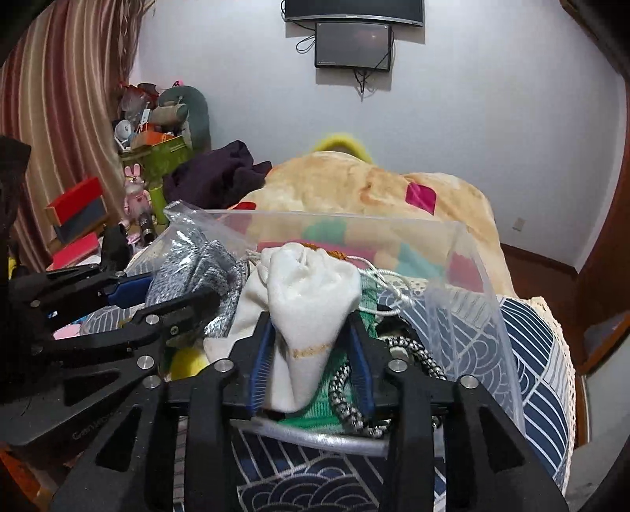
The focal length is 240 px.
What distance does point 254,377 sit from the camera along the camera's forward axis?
0.075 m

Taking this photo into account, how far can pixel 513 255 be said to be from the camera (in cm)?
132.1

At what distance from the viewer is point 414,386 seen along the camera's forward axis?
6.5 centimetres

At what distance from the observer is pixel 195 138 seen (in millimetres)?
1319

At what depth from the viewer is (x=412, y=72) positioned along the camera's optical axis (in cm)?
90.7

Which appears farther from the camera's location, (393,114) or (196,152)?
(196,152)

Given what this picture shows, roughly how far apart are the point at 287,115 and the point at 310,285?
1.461 meters

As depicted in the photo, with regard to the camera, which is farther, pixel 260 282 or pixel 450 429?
pixel 260 282

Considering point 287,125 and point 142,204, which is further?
point 287,125

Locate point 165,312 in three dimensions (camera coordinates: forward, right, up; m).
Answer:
(0.107, -0.072, -0.026)

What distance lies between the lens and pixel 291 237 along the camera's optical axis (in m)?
0.211

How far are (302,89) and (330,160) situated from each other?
2.771 feet

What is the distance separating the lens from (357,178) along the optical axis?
61.2 cm

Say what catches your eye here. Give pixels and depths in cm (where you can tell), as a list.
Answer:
- braided cord (338, 399)
- white cloth pouch (311, 292): 10.9 cm

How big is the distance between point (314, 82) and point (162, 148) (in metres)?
0.963

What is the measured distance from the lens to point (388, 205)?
53.5 centimetres

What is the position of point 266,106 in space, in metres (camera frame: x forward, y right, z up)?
(1.256, -0.249, 0.949)

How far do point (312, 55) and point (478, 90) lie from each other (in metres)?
0.941
